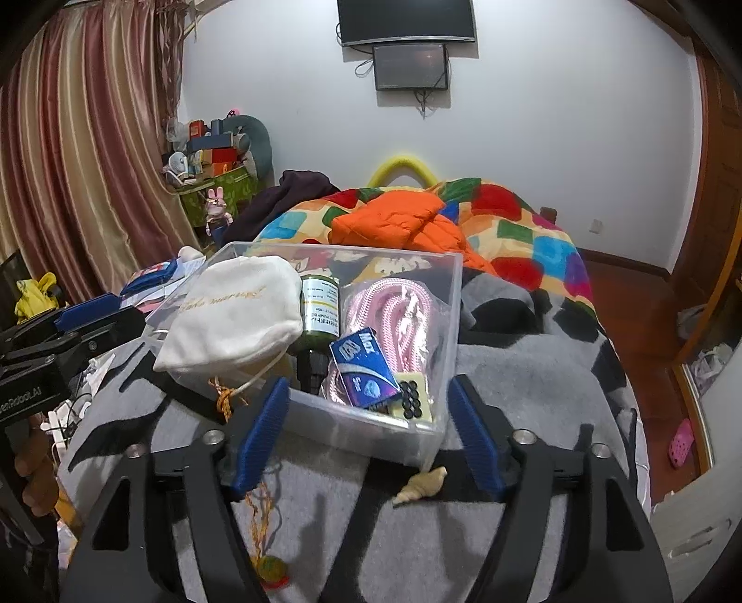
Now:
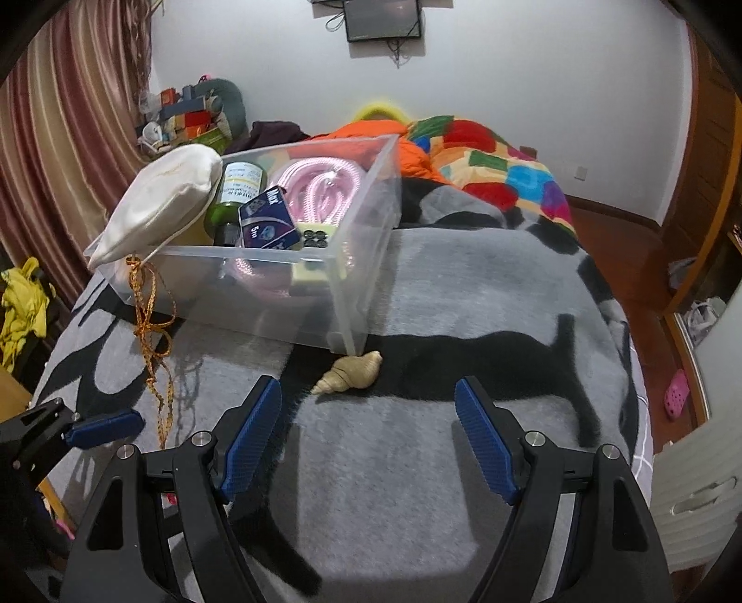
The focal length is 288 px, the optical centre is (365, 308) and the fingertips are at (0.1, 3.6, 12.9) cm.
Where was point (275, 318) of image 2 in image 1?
[355, 436]
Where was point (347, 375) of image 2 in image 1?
[422, 488]
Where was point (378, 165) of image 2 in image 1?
[455, 301]
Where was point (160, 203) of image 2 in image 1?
[253, 342]
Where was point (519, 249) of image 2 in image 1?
[556, 369]
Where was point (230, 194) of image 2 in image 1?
[314, 321]
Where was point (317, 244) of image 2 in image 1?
[410, 394]
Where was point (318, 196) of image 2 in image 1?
[395, 323]
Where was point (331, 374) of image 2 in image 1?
[409, 488]
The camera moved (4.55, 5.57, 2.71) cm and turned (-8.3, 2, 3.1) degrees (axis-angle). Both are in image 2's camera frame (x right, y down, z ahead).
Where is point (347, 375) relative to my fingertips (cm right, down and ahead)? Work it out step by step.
Match in image 1: (422, 488)
Lens distortion: too large to triangulate
Depth by eye: about 14.2 cm
Right of the camera = (x - centre x) * depth / focal length = (347 - 365) * 14.2 / 288 = -0.9 cm
Down from the camera = (y - centre y) * depth / focal length = (375 - 308) * 14.2 / 288 = 3.3 cm
From the fingertips = (right, down, depth) - fingertips = (-0.9, 3.3, 14.2) - (0.1, 3.6, 12.9) = (-1.0, -0.3, 1.3) cm
Is that point where the fingertips would close? maybe
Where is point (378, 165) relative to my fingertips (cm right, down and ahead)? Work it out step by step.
Match in image 1: (455, 301)
Lens distortion: too large to triangulate
Depth by eye: about 15.5 cm
Right of the camera: about 0.8 cm
Down from the camera: about -8.4 cm
From the fingertips = (right, down, depth) - fingertips = (0.8, -8.4, 15.5) - (0.1, 3.6, 12.9) = (0.7, -12.0, 2.6) cm
Is that point where the fingertips would close? no
